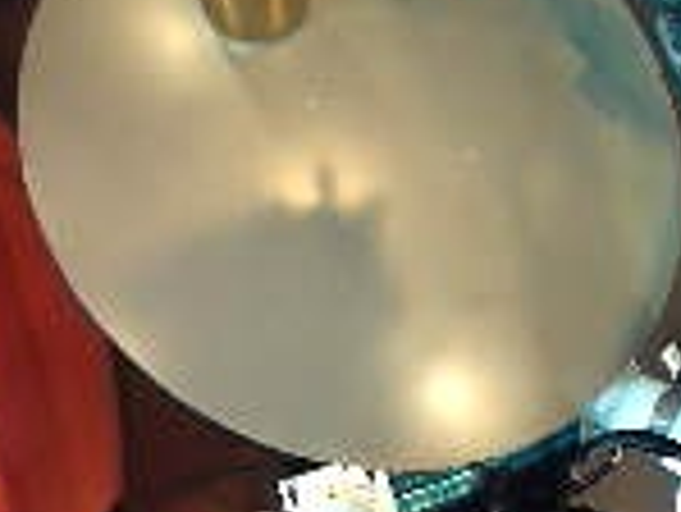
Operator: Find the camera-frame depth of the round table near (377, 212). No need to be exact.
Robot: 327mm.
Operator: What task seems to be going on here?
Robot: It isn't clear what the task is, as the view just shows a mostly bare, round, shiny surface from above.
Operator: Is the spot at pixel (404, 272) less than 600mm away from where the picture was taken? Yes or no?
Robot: Yes.
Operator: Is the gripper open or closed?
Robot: Can't tell from this view
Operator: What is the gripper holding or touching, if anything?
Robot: Nothing that can be made out
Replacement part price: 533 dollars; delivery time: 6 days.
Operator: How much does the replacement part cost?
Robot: The replacement part costs 533 dollars.
